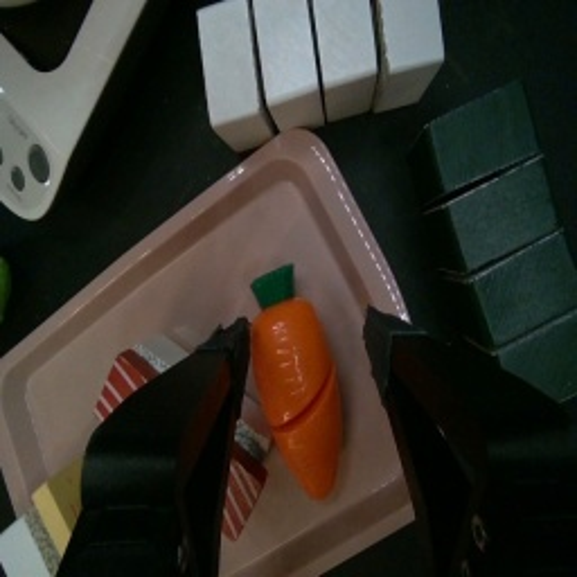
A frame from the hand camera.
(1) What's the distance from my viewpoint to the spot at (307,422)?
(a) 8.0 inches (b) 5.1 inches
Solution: b
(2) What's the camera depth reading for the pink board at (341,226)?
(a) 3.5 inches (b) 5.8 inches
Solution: b
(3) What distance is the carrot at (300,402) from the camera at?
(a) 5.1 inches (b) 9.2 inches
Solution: a
